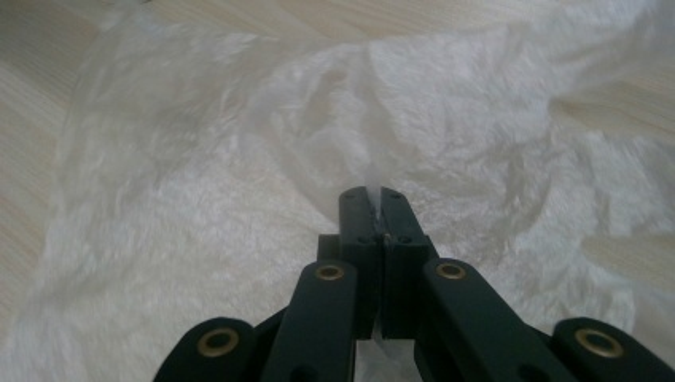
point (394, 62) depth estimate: 6.0 inches
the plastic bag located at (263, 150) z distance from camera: 5.4 inches
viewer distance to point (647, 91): 5.5 inches
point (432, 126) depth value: 5.4 inches
